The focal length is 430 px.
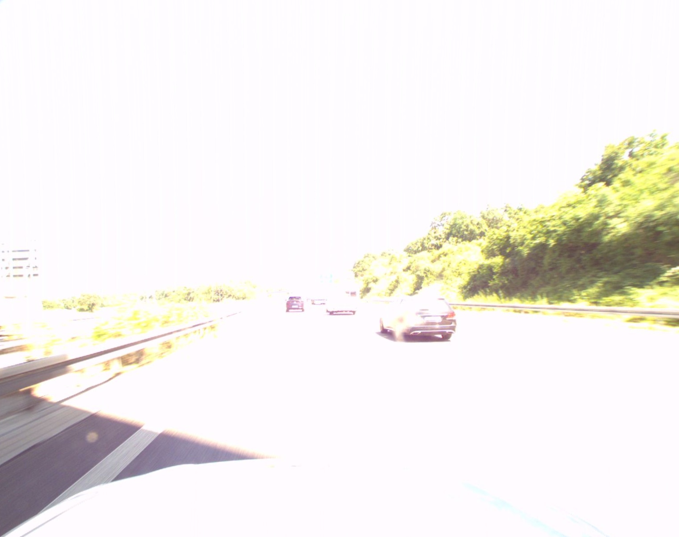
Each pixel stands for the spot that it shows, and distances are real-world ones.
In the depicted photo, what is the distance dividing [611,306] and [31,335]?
25.1m

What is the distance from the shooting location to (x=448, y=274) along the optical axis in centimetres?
5599

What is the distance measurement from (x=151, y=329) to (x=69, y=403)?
3.70 m

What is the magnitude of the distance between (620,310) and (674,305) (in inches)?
76.9

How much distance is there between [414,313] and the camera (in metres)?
13.4

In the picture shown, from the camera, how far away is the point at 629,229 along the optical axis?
2497cm

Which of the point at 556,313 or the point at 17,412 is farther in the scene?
the point at 556,313

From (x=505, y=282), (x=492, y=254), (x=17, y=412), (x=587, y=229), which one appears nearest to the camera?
(x=17, y=412)

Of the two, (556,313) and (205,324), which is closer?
(205,324)

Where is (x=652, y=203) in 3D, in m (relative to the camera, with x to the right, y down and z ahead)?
(15.47, -3.10, 23.99)

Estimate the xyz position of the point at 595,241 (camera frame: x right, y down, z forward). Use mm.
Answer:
(15499, -1515, 28913)

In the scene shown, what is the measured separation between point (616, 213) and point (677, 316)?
13.5 m

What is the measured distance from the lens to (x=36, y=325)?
28.6ft

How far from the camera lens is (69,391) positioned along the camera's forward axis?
22.0ft

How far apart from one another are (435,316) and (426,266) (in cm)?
5083

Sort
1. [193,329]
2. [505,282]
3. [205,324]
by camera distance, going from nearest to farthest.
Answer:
[193,329] → [205,324] → [505,282]

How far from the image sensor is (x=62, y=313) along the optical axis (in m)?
9.78

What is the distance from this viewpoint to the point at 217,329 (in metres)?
15.6

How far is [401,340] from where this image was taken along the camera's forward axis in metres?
14.6

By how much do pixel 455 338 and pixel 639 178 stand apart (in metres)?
23.1

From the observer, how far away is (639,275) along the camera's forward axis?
24.8 meters

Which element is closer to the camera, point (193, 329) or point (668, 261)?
point (193, 329)

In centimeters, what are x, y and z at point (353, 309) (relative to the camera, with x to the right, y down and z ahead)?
(80, 323, 3358)
